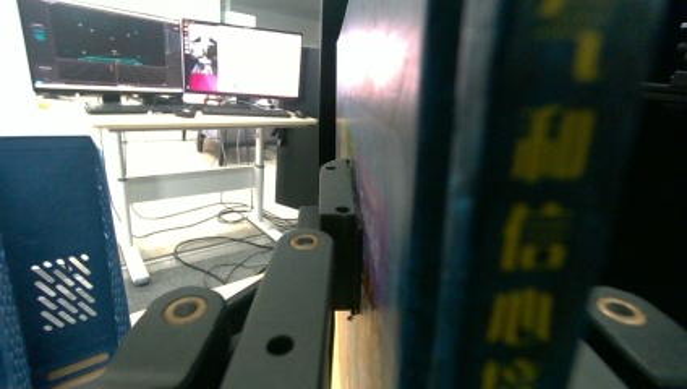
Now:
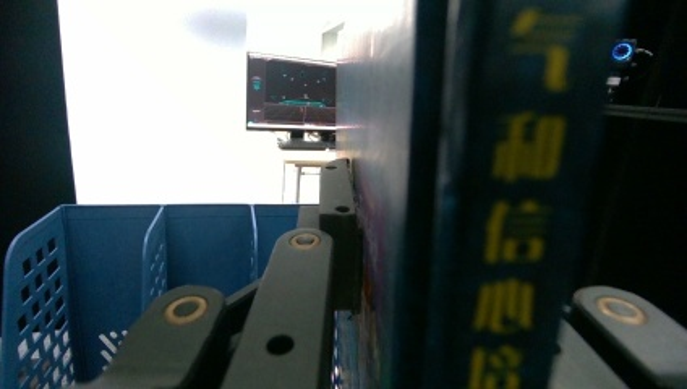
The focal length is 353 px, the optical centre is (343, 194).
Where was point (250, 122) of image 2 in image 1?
[38, 82]
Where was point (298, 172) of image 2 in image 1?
[119, 141]
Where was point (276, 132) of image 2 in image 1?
[80, 94]
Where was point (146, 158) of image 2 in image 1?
out of view
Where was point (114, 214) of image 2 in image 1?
out of view
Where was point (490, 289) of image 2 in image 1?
on the gripper
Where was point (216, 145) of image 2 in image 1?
out of view
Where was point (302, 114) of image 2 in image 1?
[113, 73]
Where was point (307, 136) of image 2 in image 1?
[124, 100]
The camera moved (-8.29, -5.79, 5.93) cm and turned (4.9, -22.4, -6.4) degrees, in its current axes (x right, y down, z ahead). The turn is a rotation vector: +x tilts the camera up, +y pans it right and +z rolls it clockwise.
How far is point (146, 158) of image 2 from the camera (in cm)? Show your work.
Same point in image 1: out of view, so can't triangulate
Depth by eye ≈ 139.7 cm
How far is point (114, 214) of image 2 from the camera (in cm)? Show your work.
Same point in image 1: out of view, so can't triangulate
Depth by eye ≈ 32.6 cm
